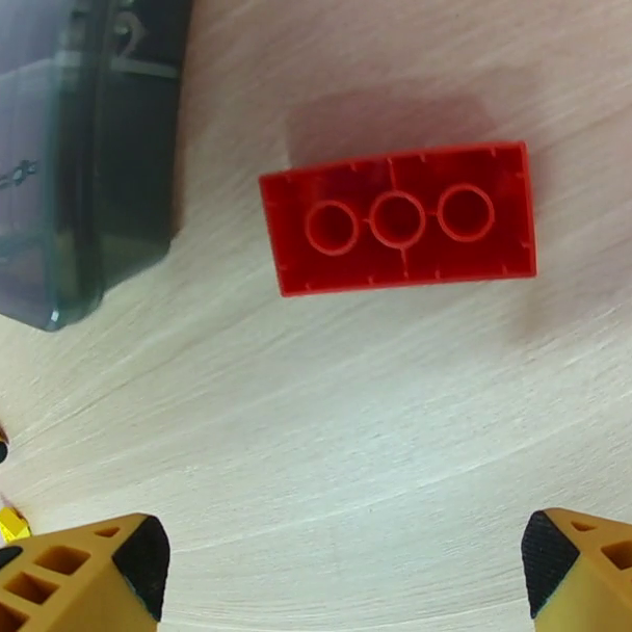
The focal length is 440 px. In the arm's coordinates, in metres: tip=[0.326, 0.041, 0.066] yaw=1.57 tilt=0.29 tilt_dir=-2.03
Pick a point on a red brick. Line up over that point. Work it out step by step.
Red brick: pixel (397, 219)
Where the gripper would land: (392, 416)
Gap right in the image ≈ 0.003 m
Gap up in the image ≈ 0.066 m
Image right, in the arm's axes = (cos(yaw), sin(yaw)) = (cos(1.57), sin(1.57)) = (0.001, 1.000)
Image up, in the arm's axes = (-sin(yaw), cos(yaw)) = (-1.000, 0.001)
Move = gap right · image right + gap up · image up = 0.003 · (0.001, 1.000) + 0.066 · (-1.000, 0.001) = (-0.066, 0.003) m
Goal = tip + move = (0.326, 0.041) + (-0.066, 0.003) = (0.260, 0.044) m
Distance to move = √((-0.066)² + 0.003²) = 0.066 m
Lined up before the move (within 0.02 m)? 0.066 ≥ 0.02, so no
